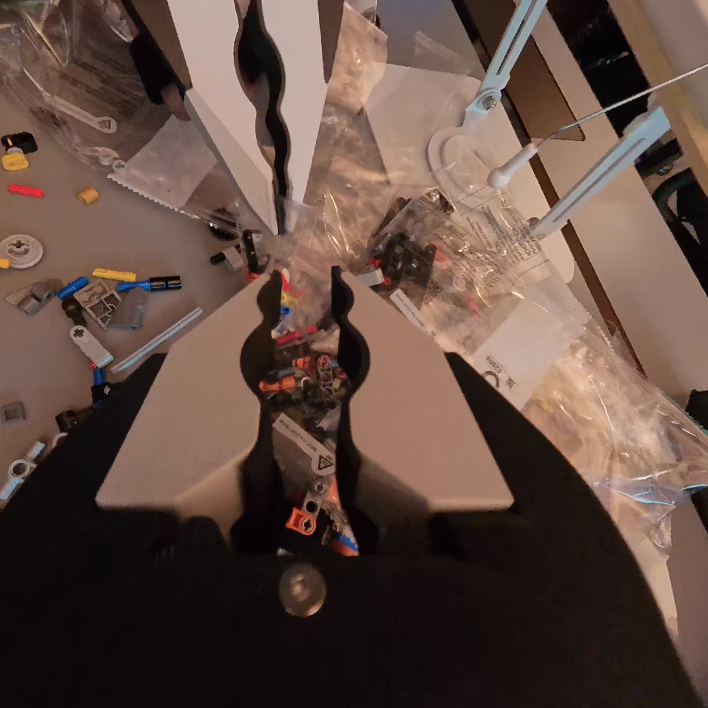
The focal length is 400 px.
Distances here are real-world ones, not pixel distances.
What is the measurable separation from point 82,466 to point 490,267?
9.66 inches

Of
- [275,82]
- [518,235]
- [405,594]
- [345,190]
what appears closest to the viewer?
[405,594]

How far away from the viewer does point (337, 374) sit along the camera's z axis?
21.0cm

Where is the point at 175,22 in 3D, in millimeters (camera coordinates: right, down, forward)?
(-64, -120, 125)

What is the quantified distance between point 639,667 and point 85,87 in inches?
12.59

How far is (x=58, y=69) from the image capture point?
20.3cm

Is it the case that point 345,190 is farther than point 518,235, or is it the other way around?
point 518,235

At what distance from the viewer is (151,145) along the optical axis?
0.718 ft

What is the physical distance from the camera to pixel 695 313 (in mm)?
442

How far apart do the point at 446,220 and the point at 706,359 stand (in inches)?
12.67

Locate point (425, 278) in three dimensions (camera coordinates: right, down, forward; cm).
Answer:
(4.1, -4.6, 23.8)

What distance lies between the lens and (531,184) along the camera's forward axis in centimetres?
38.1

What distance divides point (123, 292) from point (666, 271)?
1.653 ft

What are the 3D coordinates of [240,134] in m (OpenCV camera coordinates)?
(-0.045, -0.087, 0.145)

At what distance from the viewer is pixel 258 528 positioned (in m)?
0.178

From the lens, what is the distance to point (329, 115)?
0.945 feet

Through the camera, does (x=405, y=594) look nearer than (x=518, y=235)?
Yes

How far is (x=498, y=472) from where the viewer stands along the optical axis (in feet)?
0.242

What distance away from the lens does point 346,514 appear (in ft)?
0.612

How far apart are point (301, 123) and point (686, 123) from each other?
0.528 ft

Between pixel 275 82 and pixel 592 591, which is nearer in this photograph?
pixel 592 591

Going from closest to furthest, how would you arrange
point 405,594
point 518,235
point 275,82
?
1. point 405,594
2. point 275,82
3. point 518,235

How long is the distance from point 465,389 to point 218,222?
0.604 ft
